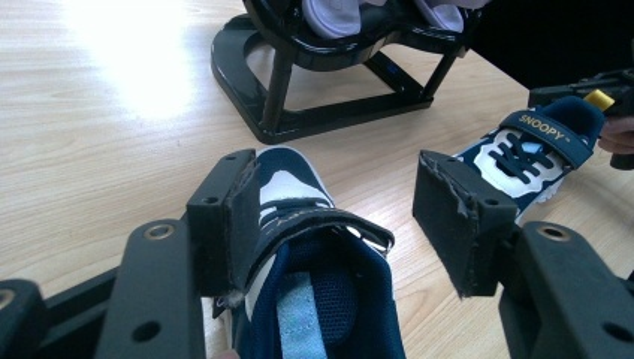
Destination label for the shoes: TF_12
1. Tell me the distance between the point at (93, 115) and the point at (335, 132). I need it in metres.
0.227 metres.
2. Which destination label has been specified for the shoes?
The specified destination label for the shoes is TF_12.
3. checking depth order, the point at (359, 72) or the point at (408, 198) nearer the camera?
The point at (408, 198).
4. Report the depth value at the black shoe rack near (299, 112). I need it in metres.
0.340 metres.
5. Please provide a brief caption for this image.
Grippers handling shoes near a black rack
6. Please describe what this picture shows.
A dark gripper is positioned over a navy and white shoe on a light wooden surface, while another gripper at the right holds a similar shoe and a black rack with light-coloured shoes stands behind.
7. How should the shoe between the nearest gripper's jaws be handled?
It should be gripped gently by its sides so that the upper is not crushed.
